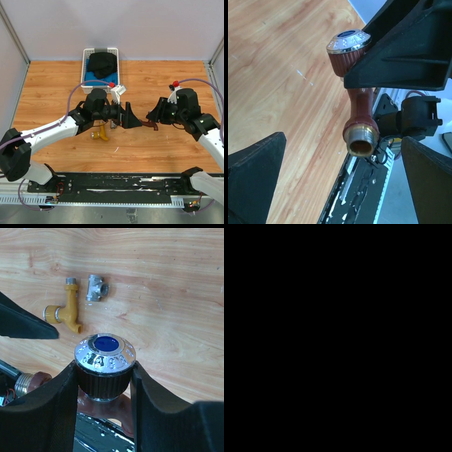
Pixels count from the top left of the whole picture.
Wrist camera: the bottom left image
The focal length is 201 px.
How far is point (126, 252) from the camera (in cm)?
34.2
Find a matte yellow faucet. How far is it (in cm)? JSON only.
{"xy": [67, 309], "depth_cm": 39.4}
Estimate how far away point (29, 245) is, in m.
0.474
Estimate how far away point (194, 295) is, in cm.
29.0
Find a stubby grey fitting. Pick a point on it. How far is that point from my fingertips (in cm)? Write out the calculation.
Where the fingertips would meet: pixel (106, 365), depth ≈ 14.9 cm
Stubby grey fitting: pixel (96, 288), depth ≈ 35.1 cm
Ahead = object depth − fingertip depth = 35.1 − 14.9 = 20.2 cm
Right of the fingertips ≈ -2.6 cm
Down from the fingertips ≈ -10.8 cm
Total distance = √(ahead² + right² + down²) = √(20.2² + (-2.6)² + (-10.8)²) = 23.1 cm
